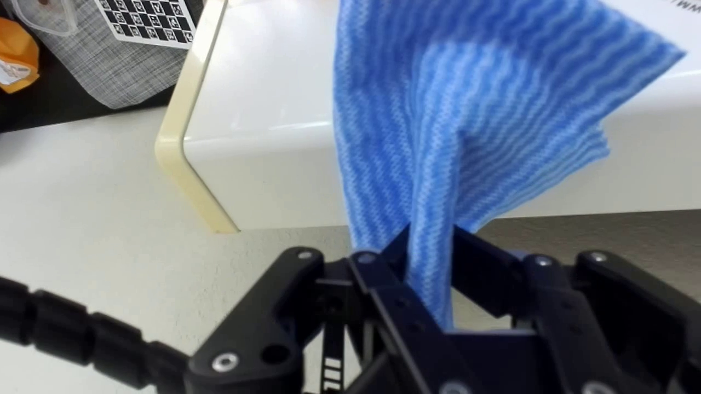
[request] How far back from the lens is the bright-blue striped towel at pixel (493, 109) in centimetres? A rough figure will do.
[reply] About 15 cm.
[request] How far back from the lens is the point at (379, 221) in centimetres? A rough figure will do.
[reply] About 16 cm.
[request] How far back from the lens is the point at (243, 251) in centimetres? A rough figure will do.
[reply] About 47 cm.
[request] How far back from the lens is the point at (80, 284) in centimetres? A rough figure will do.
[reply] About 51 cm.
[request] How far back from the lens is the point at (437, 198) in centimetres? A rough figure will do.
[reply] About 14 cm.
